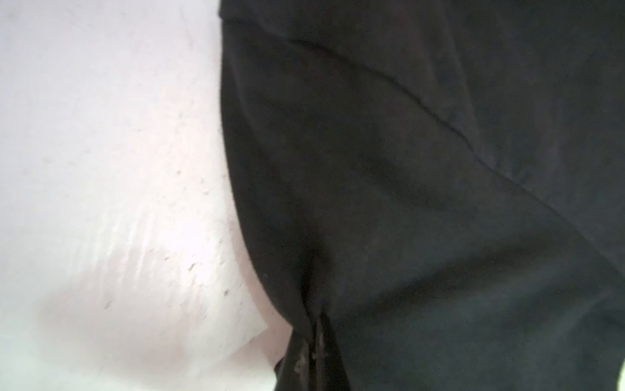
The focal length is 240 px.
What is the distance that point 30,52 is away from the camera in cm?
7.7

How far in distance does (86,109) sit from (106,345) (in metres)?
0.082

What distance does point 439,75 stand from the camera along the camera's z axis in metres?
0.093

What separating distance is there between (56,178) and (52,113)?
0.81 inches

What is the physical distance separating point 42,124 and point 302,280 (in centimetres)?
10.5

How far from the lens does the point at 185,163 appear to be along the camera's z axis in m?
0.088

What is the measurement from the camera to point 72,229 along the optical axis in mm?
85

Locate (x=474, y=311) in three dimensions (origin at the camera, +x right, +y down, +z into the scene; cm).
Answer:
(6.8, 4.6, 10.6)

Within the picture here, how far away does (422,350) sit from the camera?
0.348 ft

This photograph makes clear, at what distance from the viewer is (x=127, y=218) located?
0.087 metres

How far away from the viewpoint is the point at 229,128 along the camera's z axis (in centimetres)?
8.8

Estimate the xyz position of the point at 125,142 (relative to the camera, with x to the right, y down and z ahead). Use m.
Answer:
(-0.067, -0.018, 0.084)

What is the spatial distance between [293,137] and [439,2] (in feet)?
0.232

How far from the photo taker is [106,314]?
90 millimetres

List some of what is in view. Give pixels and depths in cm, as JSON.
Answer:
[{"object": "black shirt", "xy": [426, 208], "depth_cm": 9.9}]
